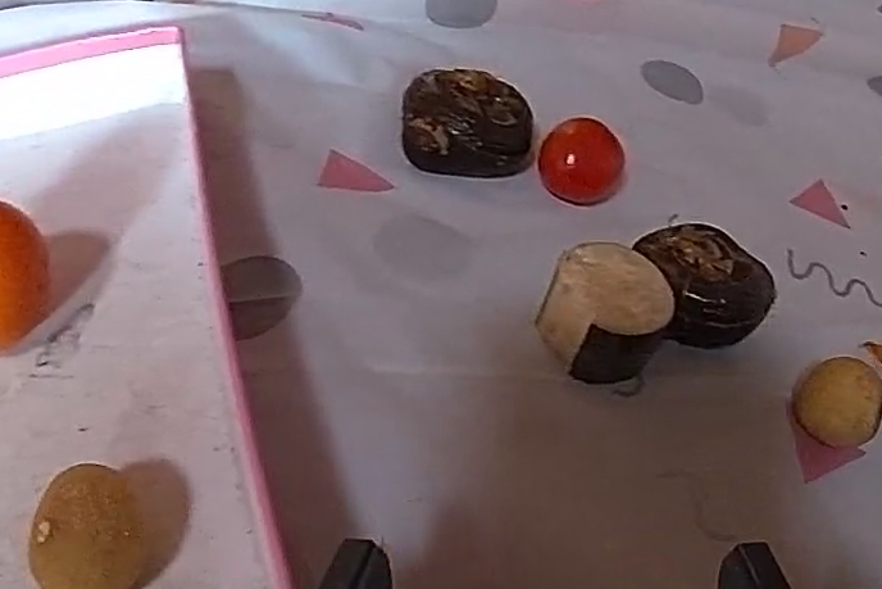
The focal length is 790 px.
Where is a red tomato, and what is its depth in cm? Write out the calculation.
Pixel: (582, 158)
Edge pixels: (550, 130), (611, 192)
Span in the image = √((611 - 550)² + (192 - 130)²) = 87 px
Physical span ≈ 2.9 cm
Depth = focal length · physical span / span in the image = 790 · 2.9 / 87 = 26.3 cm
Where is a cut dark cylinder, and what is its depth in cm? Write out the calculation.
Pixel: (604, 315)
Edge pixels: (578, 380), (631, 248)
Span in the image = √((631 - 578)² + (380 - 248)²) = 142 px
Physical span ≈ 3.8 cm
Depth = focal length · physical span / span in the image = 790 · 3.8 / 142 = 21.1 cm
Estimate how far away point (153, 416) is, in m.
0.168
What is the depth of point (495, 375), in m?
0.202
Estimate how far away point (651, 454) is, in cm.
19.7
